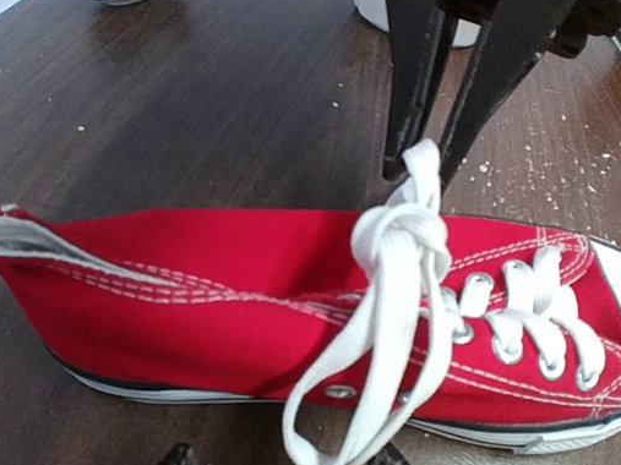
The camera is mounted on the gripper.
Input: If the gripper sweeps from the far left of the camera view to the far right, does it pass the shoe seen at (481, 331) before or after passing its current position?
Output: After
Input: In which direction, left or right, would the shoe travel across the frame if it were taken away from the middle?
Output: Right
